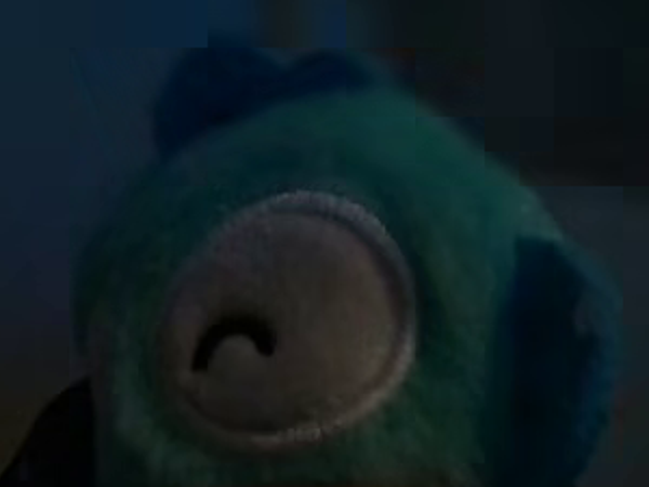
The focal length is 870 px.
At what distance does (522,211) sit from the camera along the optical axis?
3.18 inches

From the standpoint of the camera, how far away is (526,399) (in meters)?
0.073

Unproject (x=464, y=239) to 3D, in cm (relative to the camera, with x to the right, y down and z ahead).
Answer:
(1.2, 0.0, 7.7)

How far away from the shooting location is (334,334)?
7.4 cm

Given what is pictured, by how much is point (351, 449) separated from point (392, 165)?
2.6cm

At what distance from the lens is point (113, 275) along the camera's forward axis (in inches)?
3.21

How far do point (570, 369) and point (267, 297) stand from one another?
2.5 cm

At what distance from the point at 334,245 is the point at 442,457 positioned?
20 millimetres

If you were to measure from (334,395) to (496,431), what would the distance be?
1.4 cm

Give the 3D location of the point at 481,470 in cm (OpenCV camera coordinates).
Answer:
(1.3, 1.9, 7.3)

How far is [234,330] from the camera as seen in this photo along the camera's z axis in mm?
77

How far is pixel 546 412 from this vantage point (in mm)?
72

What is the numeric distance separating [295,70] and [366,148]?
1.5 centimetres

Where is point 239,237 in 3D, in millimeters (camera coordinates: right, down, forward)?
(-8, -1, 78)

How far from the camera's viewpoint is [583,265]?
7.6 cm

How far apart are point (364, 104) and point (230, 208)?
0.017 m

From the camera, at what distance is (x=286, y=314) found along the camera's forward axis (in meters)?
0.075

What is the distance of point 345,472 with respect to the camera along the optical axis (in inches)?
2.79
